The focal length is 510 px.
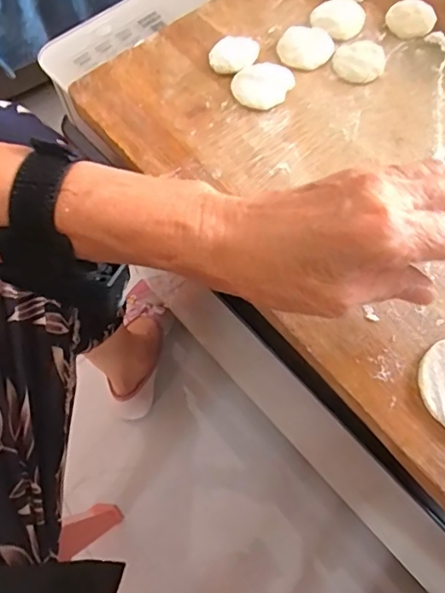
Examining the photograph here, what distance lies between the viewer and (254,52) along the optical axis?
387 millimetres

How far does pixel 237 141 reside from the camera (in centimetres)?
35.9

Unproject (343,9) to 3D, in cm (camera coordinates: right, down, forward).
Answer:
(9.3, -21.8, 39.6)

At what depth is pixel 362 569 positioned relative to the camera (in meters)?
0.634

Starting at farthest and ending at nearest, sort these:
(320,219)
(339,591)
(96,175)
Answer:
(339,591), (96,175), (320,219)

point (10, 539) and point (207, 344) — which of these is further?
point (207, 344)

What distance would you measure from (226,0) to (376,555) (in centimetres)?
63.4

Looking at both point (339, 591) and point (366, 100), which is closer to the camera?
point (366, 100)

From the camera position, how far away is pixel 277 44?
39.0 centimetres

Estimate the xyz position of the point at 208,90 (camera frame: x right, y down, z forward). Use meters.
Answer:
(-0.010, -0.151, 0.380)

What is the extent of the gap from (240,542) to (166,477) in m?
0.133

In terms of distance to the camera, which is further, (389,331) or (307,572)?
(307,572)

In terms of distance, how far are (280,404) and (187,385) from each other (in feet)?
0.464

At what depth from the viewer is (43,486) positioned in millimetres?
332

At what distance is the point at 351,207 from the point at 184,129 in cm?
19.1

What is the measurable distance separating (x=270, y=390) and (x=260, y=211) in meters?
0.519

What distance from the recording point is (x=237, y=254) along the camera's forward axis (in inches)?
8.97

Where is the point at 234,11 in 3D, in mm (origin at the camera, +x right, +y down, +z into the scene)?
(10, -225, 413)

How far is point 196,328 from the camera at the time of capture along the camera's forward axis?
75.2 cm

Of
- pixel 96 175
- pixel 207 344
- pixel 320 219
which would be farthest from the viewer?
pixel 207 344

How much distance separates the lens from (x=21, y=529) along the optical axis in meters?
0.322

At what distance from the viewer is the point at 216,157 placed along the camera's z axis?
0.353 m

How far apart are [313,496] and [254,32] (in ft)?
1.837
